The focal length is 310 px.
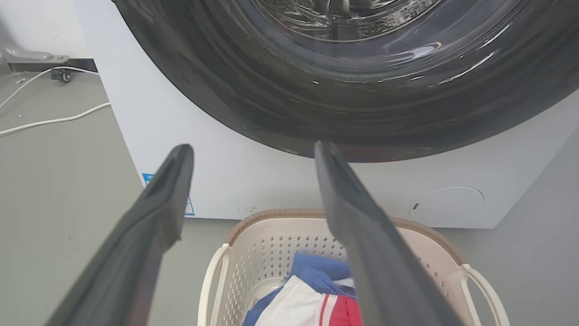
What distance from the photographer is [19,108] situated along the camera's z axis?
83.1 centimetres

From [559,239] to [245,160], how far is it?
603 mm

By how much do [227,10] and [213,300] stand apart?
1.078 ft

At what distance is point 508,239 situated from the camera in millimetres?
593

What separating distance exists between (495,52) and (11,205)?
33.85 inches

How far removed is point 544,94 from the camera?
1.005 feet

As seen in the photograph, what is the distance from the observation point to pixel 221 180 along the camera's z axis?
47.9 cm

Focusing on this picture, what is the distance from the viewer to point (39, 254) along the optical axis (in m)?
0.53

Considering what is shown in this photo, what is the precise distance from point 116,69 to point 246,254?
0.29 m

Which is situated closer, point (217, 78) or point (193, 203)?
point (217, 78)

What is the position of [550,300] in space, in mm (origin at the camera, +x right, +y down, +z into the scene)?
(415, 219, 517)

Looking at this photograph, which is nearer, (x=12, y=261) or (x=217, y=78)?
(x=217, y=78)

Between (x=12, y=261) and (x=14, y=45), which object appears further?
(x=14, y=45)

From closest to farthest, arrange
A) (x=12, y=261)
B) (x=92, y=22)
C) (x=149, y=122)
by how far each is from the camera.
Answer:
1. (x=92, y=22)
2. (x=149, y=122)
3. (x=12, y=261)

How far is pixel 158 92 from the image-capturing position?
1.196 feet

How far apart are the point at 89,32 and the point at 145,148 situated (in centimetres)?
17.5

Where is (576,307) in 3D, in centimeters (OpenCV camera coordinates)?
(45.2, 22.8, 50.9)

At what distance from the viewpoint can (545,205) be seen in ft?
2.13

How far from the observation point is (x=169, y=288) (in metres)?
0.50

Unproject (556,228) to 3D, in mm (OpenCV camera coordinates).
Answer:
(507, 124, 611)

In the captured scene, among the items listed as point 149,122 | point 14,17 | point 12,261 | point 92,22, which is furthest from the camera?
point 14,17

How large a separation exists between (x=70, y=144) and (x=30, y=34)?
0.49 meters

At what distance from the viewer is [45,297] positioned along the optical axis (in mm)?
481
